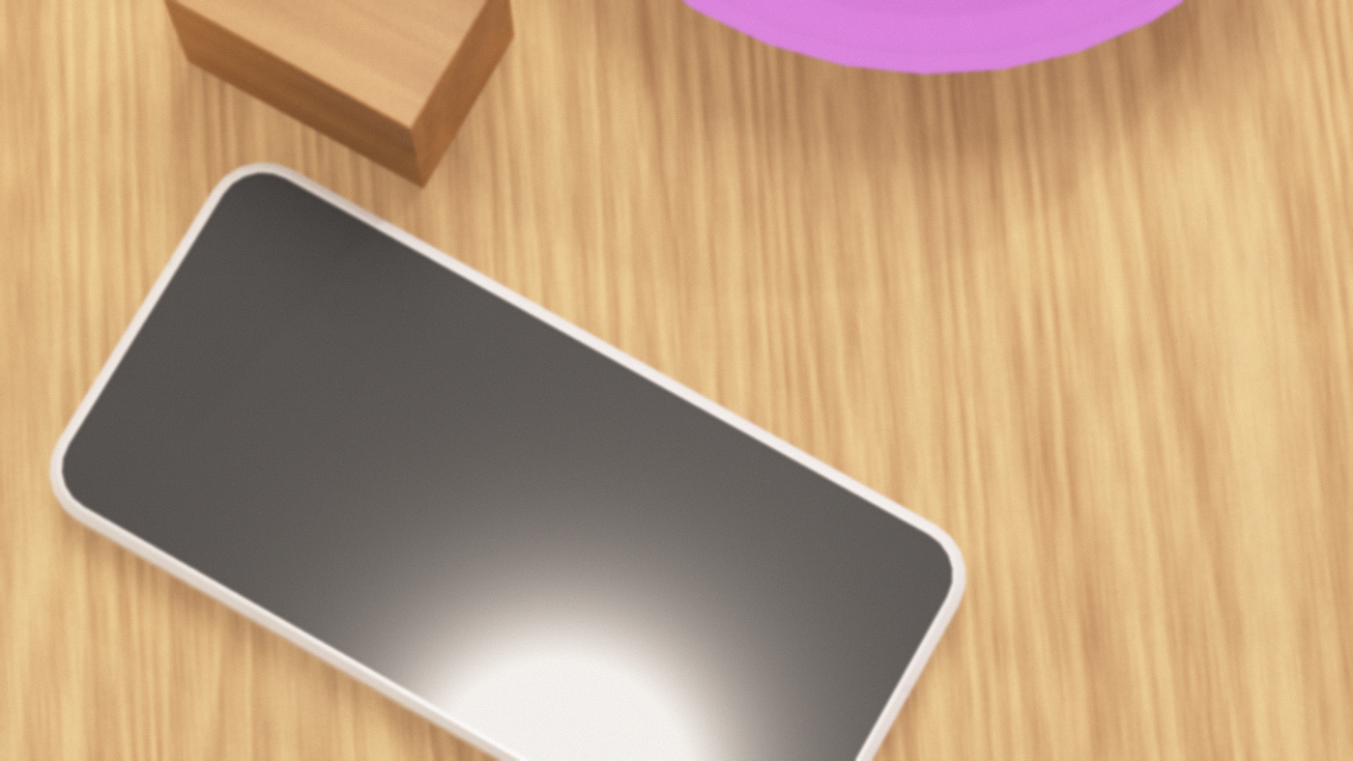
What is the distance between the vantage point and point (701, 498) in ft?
2.23

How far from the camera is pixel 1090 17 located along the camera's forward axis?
685 millimetres

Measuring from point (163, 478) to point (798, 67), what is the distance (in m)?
0.13

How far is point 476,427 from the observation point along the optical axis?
682 millimetres

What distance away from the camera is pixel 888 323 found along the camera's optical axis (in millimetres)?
694

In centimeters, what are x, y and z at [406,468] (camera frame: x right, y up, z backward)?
(-4.5, -1.5, -68.0)

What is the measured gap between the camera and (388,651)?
26.49 inches

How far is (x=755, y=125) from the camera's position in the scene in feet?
2.30

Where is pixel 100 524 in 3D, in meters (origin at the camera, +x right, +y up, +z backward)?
(-0.096, -0.024, -0.679)

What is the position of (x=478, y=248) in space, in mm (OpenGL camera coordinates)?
(-34, 22, -697)

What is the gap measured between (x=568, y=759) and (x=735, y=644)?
3.3 centimetres

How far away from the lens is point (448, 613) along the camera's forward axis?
2.212 feet

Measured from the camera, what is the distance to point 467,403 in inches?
26.87

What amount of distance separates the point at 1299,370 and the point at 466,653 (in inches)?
5.86

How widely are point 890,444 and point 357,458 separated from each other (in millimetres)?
90

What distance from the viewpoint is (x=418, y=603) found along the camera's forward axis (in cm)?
67.5
